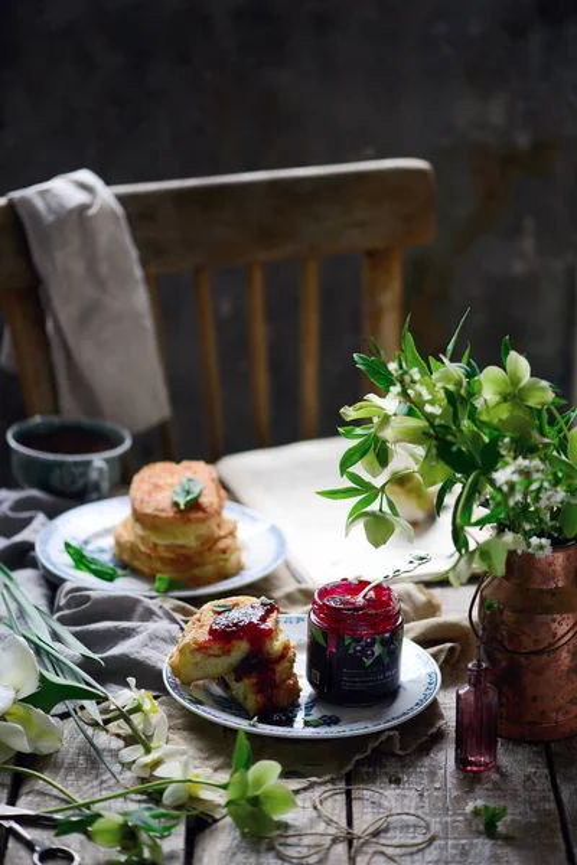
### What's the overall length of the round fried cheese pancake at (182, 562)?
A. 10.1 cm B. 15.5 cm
A. 10.1 cm

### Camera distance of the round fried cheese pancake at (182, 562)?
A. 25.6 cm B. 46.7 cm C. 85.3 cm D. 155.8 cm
D. 155.8 cm

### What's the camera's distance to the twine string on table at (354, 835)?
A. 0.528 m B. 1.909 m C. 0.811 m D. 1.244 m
D. 1.244 m

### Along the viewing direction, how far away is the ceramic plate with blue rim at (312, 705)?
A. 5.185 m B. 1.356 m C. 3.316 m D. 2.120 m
B. 1.356 m

